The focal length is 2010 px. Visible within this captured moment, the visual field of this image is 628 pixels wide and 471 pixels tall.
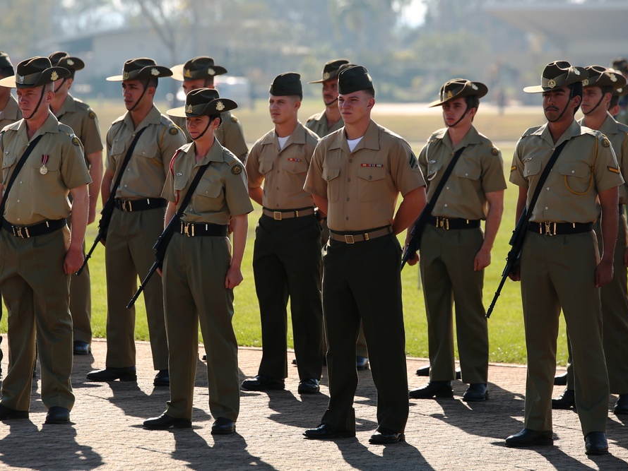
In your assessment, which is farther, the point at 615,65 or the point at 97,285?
the point at 615,65

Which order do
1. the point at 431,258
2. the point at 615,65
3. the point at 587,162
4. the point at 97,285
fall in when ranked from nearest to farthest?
the point at 587,162 → the point at 431,258 → the point at 97,285 → the point at 615,65

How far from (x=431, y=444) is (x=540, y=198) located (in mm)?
1636

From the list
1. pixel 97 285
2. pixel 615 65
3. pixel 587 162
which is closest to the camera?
pixel 587 162

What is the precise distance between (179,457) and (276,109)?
14.6ft

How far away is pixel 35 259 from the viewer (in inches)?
503

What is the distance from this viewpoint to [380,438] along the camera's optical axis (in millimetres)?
12033

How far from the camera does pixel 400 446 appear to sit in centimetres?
1199

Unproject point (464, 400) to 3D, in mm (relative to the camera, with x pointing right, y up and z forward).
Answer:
(1093, -1196, 14590)

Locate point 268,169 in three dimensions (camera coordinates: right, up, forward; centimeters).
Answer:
(-35, 51, 1545)

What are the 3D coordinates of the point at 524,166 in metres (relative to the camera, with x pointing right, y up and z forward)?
(1.33, 0.44, 12.65)

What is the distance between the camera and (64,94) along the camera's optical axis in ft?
54.1

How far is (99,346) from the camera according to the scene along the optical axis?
708 inches

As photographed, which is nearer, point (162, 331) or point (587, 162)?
point (587, 162)

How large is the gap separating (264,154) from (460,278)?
1.87 m

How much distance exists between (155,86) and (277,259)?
168 cm

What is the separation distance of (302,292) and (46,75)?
334 centimetres

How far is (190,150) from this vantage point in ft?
42.1

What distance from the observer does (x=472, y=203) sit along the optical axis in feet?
48.7

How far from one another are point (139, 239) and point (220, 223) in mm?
2864

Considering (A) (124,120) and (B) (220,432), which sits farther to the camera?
(A) (124,120)

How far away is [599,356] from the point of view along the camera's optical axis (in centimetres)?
1213

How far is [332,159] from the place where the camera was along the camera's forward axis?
40.8 feet
